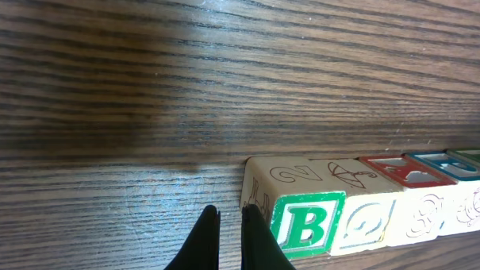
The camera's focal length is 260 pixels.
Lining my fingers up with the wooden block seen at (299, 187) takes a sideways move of 2.7cm right.
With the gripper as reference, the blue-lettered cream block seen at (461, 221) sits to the right.
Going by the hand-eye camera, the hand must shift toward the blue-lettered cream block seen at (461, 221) down.
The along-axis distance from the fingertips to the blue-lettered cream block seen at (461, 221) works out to 2.0cm.
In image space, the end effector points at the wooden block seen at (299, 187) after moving up.
